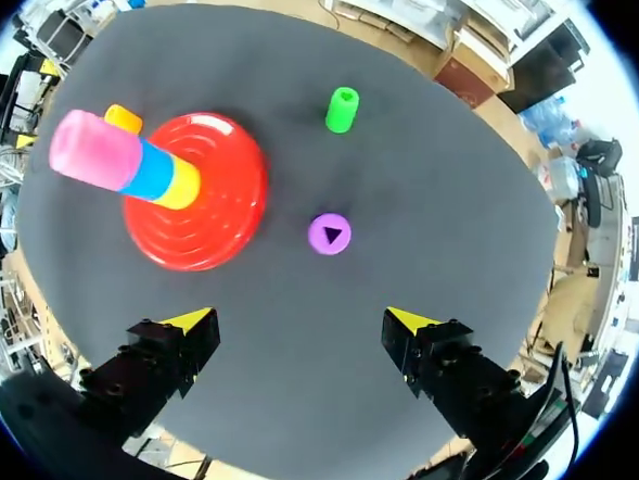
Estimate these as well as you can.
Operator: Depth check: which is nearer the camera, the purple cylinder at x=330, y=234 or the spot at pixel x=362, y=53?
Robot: the purple cylinder at x=330, y=234
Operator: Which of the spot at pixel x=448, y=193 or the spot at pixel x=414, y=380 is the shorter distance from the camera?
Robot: the spot at pixel x=414, y=380
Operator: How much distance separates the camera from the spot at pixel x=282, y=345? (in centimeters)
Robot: 22.7 centimetres
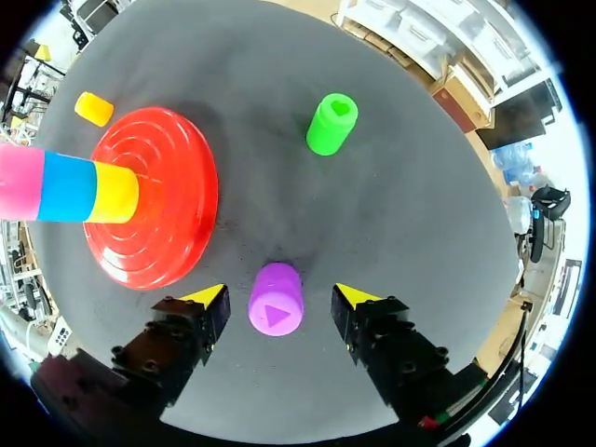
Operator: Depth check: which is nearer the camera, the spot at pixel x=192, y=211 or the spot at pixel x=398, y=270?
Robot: the spot at pixel x=192, y=211
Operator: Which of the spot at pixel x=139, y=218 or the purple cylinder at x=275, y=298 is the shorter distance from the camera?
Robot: the purple cylinder at x=275, y=298
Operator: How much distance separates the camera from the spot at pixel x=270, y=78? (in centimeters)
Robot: 14.6 centimetres
